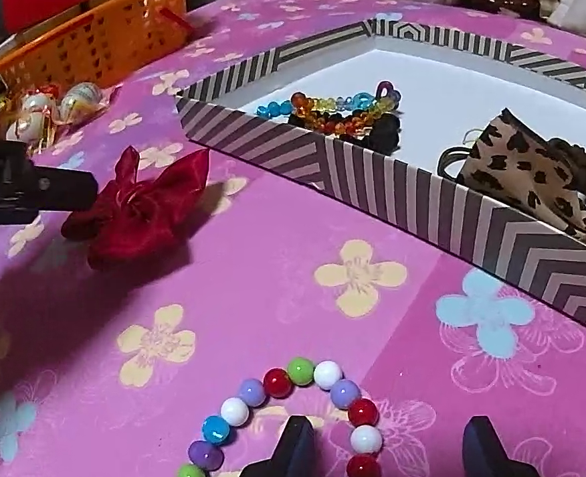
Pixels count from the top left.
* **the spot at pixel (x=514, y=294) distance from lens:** 14.7 cm.
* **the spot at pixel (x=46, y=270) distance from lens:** 22.3 cm.
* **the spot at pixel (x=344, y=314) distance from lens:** 15.5 cm.
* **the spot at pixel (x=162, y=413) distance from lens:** 13.8 cm.
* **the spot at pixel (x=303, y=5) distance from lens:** 68.2 cm.
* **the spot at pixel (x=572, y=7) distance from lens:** 61.8 cm.
